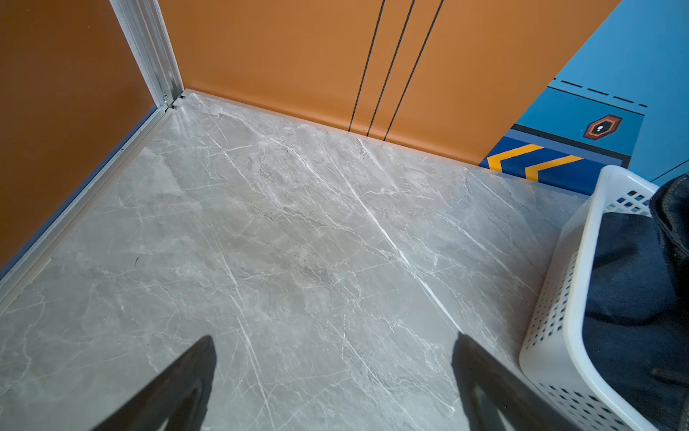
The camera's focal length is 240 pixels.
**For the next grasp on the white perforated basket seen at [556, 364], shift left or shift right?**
Right, as far as I can tell.

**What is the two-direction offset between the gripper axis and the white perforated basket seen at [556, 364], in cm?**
It's 20.5 centimeters to the right and 13.0 centimeters down.

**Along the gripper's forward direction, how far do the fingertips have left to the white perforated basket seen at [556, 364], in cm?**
Roughly 7.6 centimeters.

